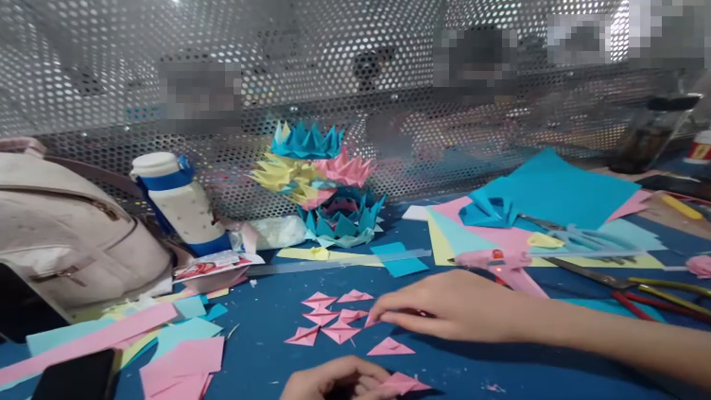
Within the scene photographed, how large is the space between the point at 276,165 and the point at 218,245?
0.218 metres

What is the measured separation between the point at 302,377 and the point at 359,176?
37.2cm

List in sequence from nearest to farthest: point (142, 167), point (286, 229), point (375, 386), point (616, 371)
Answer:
point (375, 386)
point (616, 371)
point (142, 167)
point (286, 229)

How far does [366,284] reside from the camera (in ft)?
1.317

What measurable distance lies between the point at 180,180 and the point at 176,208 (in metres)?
0.056

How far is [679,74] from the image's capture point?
0.680 metres

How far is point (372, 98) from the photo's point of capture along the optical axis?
0.650 metres

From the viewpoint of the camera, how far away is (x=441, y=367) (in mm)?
266

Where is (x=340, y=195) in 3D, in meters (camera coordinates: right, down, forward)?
(-0.027, -0.006, 0.539)

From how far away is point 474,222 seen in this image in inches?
21.15

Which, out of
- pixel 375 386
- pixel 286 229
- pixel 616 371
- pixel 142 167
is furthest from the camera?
pixel 286 229

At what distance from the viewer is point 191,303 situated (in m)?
0.353

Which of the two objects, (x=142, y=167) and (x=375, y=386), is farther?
(x=142, y=167)

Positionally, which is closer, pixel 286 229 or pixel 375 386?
pixel 375 386

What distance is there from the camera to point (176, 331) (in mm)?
323

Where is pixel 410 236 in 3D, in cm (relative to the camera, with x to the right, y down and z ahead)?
(9.7, 8.8, 52.2)

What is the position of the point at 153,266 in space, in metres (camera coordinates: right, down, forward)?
(-0.323, 0.139, 0.432)

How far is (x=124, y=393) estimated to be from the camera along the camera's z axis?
24.3 centimetres

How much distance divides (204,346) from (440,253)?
369 mm

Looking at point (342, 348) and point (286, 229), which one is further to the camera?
point (286, 229)

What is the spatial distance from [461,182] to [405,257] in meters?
0.352

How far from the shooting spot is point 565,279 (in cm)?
39.2

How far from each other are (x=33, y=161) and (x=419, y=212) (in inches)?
22.53
